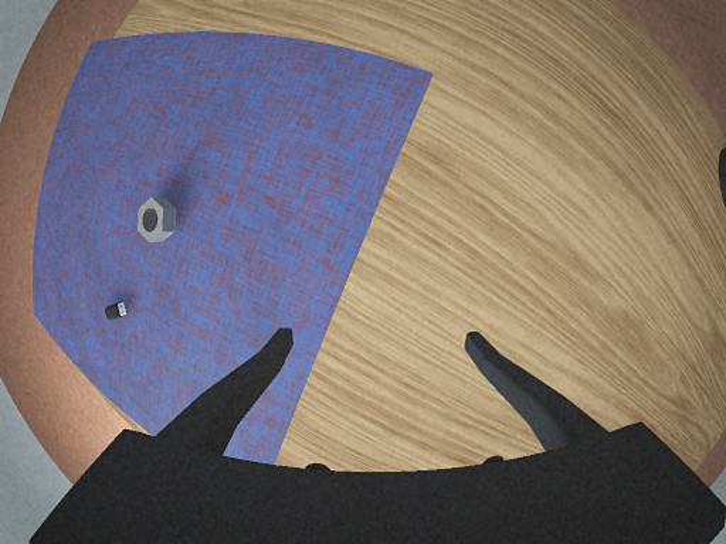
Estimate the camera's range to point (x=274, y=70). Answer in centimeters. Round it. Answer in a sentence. From where the picture was taken, point (x=274, y=70) is about 19 cm away.
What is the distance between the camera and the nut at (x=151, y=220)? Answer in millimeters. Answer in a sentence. The camera sees the nut at (x=151, y=220) at a depth of 208 mm.
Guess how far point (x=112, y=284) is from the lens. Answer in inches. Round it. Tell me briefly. The distance from the camera to point (x=112, y=284) is 9 in.
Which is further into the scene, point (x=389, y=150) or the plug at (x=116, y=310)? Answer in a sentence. Out of point (x=389, y=150) and the plug at (x=116, y=310), the one further from the camera is the plug at (x=116, y=310).
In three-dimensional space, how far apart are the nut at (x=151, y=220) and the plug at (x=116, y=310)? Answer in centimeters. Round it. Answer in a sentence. The estimated distance from the plug at (x=116, y=310) to the nut at (x=151, y=220) is 11 cm.
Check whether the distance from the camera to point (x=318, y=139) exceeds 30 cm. No
